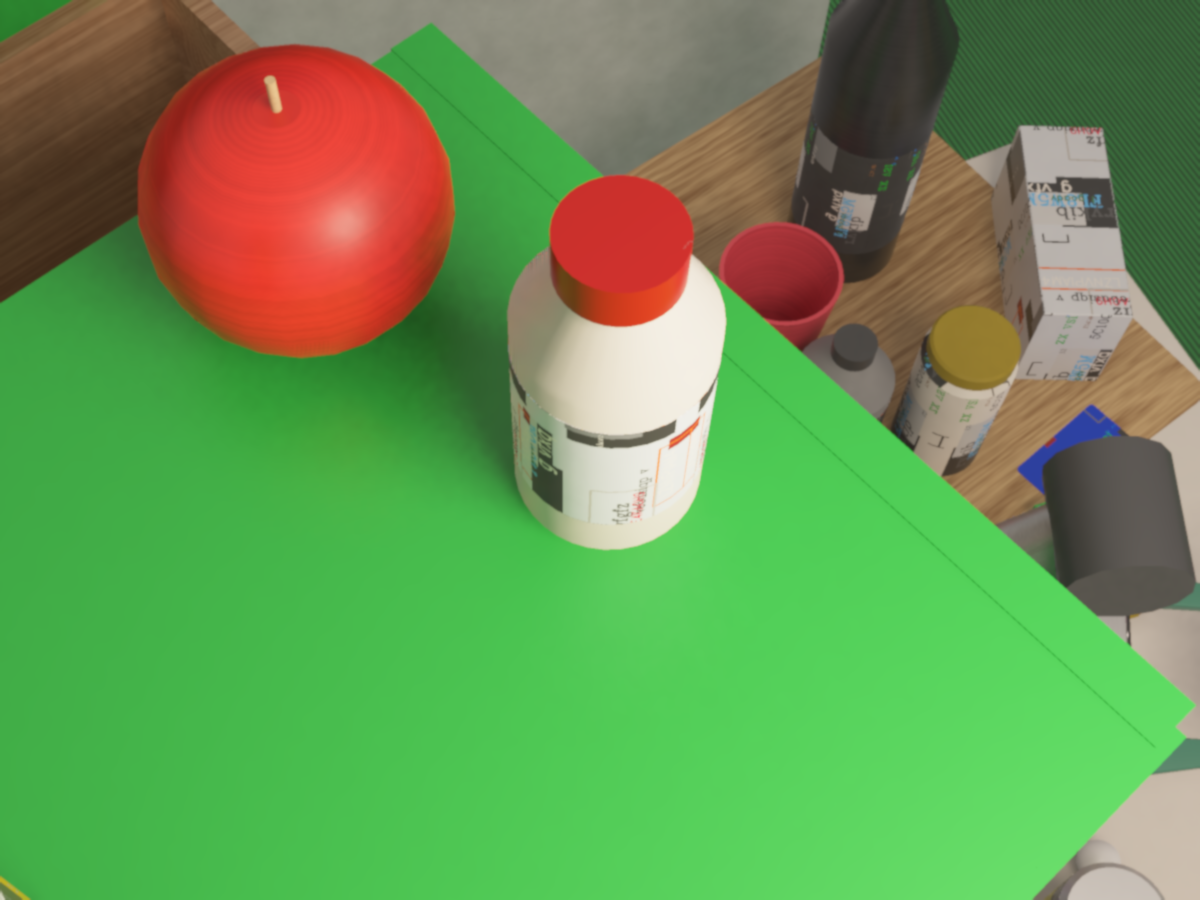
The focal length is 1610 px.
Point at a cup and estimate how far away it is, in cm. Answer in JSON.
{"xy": [784, 278], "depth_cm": 119.2}
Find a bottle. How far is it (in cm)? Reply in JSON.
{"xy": [613, 365], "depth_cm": 34.6}
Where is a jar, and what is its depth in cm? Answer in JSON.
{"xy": [957, 387], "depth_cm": 107.8}
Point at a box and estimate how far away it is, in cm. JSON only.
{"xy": [1060, 252], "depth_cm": 117.1}
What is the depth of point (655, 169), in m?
1.312
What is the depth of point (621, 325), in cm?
33.9
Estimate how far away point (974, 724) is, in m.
0.396
